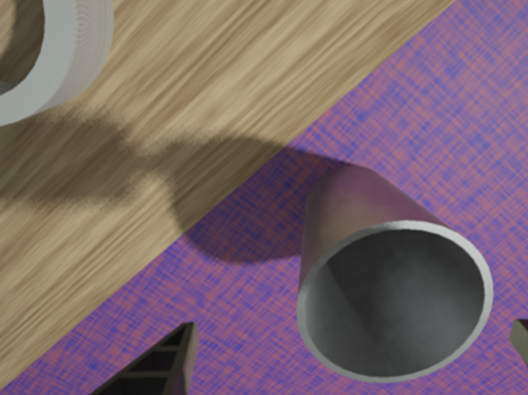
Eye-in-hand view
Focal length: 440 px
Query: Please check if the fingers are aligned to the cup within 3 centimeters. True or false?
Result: False.
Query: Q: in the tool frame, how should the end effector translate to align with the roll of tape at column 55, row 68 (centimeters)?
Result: Left by 11.2 centimeters / up by 6.5 centimeters.
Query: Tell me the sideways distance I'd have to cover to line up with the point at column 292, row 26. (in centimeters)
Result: Left by 1.3 centimeters.
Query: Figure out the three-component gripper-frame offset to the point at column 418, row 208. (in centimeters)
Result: Right by 3.4 centimeters / up by 1.5 centimeters / forward by 5.6 centimeters.
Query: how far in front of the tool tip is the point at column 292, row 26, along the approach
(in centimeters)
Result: 13.5 centimeters.
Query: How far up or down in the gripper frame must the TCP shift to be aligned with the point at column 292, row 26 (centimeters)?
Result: Up by 8.0 centimeters.
